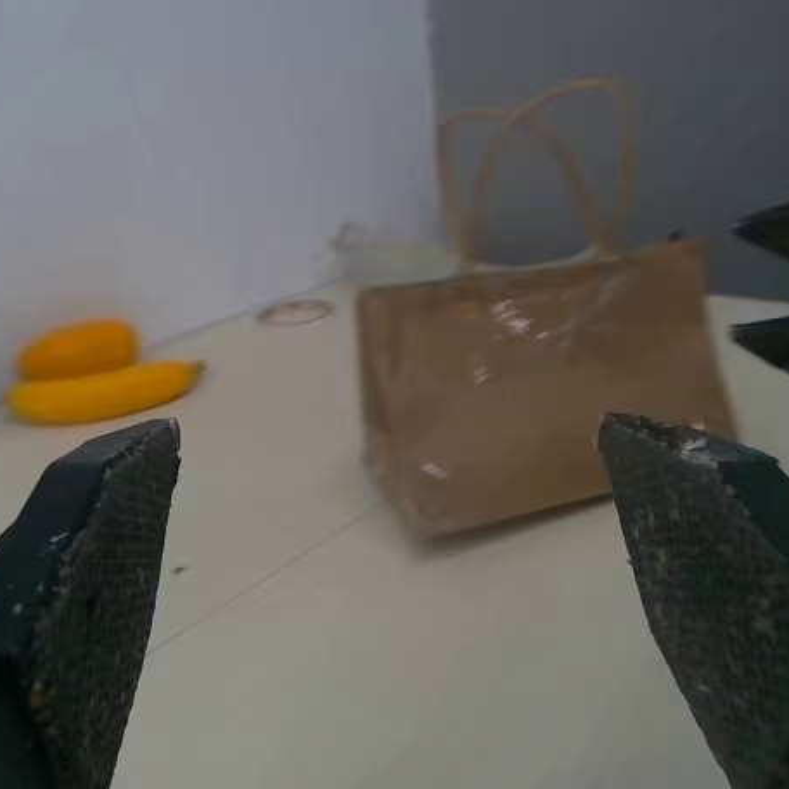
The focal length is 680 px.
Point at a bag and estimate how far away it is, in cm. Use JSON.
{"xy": [492, 372], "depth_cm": 35.9}
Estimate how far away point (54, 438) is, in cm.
55.7
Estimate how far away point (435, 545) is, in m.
0.359
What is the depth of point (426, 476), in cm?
33.6
